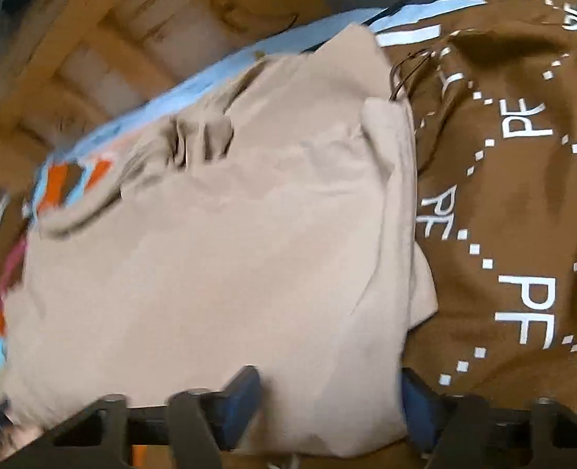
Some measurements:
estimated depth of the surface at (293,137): 260 mm
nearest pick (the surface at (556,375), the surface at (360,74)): the surface at (556,375)
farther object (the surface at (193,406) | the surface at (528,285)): the surface at (528,285)
